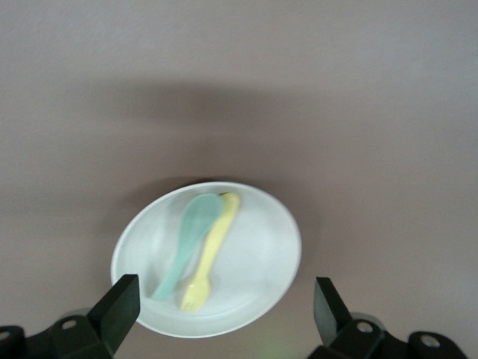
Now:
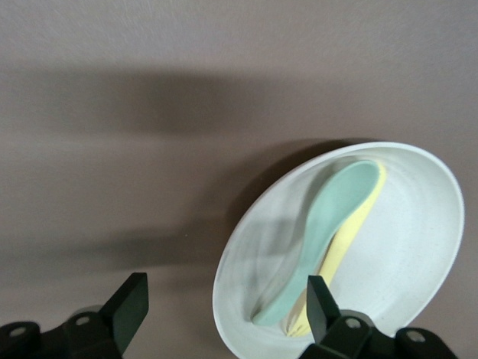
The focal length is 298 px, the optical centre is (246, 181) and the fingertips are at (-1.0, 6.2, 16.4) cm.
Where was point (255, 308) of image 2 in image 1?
[152, 286]
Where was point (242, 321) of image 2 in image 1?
[144, 297]
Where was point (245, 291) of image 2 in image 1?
[142, 270]
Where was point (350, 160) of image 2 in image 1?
[205, 191]
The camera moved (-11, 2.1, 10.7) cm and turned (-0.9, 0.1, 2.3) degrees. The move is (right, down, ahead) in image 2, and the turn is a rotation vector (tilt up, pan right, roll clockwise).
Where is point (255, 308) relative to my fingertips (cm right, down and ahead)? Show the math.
Match in image 1: (152, 286)
Lens distortion: small
Corrected for the turn = (152, 286) rotated by (0.9, -0.1, -2.3) degrees = (156, 284)
Parallax in x = 156 - 255 = -99 px
Pixels from centre = 156 - 246 = -90 px
Depth = (focal length × move right - pixels from centre × move ahead) / parallax = (298 × (-11) - (-90) × 10.7) / (-99) = (-3278 - (-963)) / (-99) = -2315 / (-99) = 23.4 cm
Right of the camera = (x - centre x) × depth / focal length = (255 - 246) × 23.4 / 298 = 0.7 cm
Down from the camera = (y - centre y) × depth / focal length = (308 - 181) × 23.4 / 298 = 10.0 cm
From the fingertips = (right, down, depth) - fingertips = (0.7, 10.0, 23.4) - (-1.0, 6.2, 16.4) = (1.7, 3.8, 7.0) cm
If I closed now, would that point be between the fingertips? no
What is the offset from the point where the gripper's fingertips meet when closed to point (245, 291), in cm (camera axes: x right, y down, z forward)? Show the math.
Match in image 1: (142, 270)
Lens distortion: small
Corrected for the turn = (142, 270) rotated by (0.9, -0.1, -2.3) degrees = (145, 269)
Parallax in x = 145 - 245 = -100 px
Pixels from centre = 145 - 246 = -101 px
Depth = (focal length × move right - pixels from centre × move ahead) / parallax = (298 × (-11) - (-101) × 10.7) / (-100) = (-3278 - (-1080.7)) / (-100) = -2197.3 / (-100) = 22.0 cm
Right of the camera = (x - centre x) × depth / focal length = (245 - 246) × 22.0 / 298 = -0.1 cm
Down from the camera = (y - centre y) × depth / focal length = (291 - 181) × 22.0 / 298 = 8.1 cm
From the fingertips = (right, down, depth) - fingertips = (-0.1, 8.1, 22.0) - (-1.0, 6.2, 16.4) = (0.9, 1.9, 5.6) cm
If I closed now, would that point be between the fingertips? no
